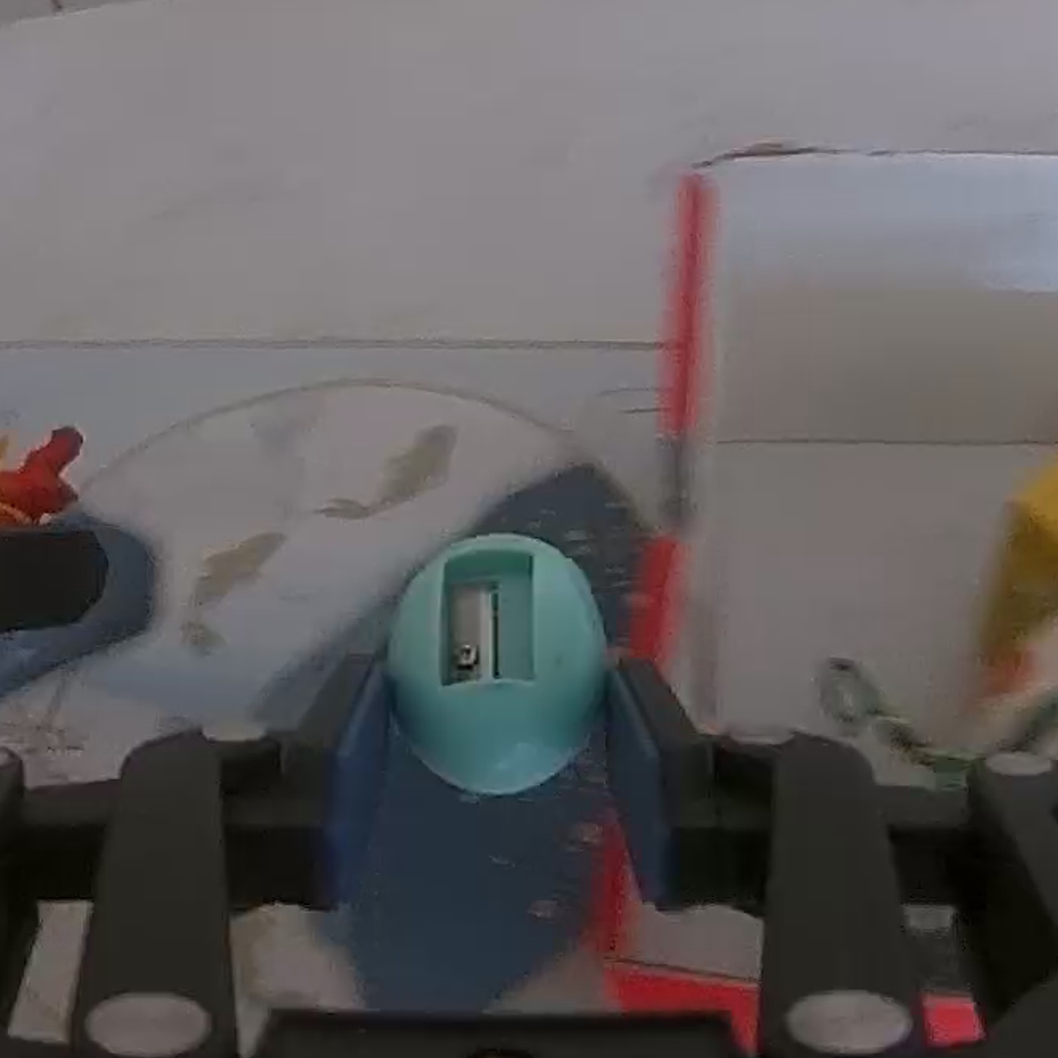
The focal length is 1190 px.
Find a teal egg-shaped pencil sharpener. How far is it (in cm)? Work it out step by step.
Location: (496, 654)
Edge pixels: (497, 536), (497, 794)
Apparent size = 794 − 536 = 258 px
True size ≈ 3.2 cm
Depth = focal length × true size / apparent size = 1190 × 3.2 / 258 = 14.8 cm
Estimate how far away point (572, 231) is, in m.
0.461
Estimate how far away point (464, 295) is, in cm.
44.6
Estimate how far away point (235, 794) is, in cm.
9.7
